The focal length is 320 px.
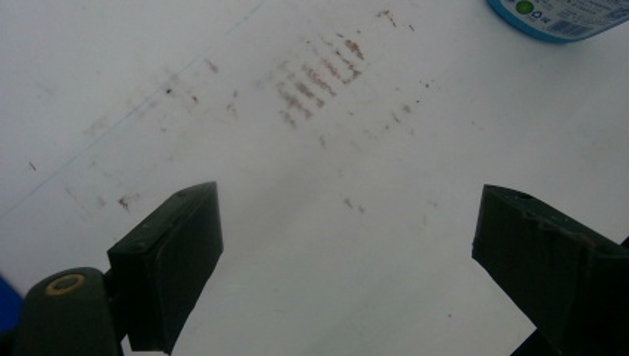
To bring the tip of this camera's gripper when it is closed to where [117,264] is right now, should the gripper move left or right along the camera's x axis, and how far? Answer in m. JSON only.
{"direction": "left", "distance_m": 0.049}

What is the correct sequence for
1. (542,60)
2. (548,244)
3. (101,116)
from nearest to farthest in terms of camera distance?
(548,244), (101,116), (542,60)

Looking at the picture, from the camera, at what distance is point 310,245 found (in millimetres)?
214

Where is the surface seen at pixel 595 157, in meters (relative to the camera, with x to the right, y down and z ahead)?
(0.211, -0.015, 0.238)

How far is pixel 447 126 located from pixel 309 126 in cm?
9.7

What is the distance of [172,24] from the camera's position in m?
0.205

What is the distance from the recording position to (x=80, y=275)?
65 millimetres

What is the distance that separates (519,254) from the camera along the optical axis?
0.078 m

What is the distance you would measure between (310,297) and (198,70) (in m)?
0.166

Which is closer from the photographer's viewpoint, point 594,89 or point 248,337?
point 248,337

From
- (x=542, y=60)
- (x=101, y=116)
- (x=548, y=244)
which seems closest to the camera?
(x=548, y=244)

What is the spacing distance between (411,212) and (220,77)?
0.157m

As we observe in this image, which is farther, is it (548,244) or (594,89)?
(594,89)

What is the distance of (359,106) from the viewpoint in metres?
0.218

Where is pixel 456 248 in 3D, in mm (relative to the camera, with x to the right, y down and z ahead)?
(101, 50, 226)

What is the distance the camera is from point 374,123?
21.9cm

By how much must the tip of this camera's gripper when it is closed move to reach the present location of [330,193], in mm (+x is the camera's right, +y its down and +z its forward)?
(1, 4, 103)

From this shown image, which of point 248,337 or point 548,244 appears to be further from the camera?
point 248,337

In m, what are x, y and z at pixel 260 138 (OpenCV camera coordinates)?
(-0.035, -0.026, 0.211)

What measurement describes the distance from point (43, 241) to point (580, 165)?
370 millimetres

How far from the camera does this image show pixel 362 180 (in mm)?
218

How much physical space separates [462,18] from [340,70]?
0.097 m

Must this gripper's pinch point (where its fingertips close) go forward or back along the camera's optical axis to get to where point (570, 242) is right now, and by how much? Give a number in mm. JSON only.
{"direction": "back", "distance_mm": 49}

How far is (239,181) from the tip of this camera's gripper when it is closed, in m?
0.113

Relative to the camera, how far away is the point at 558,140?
9.25 inches

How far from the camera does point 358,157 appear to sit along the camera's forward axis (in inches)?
8.58

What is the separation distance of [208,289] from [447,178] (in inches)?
7.00
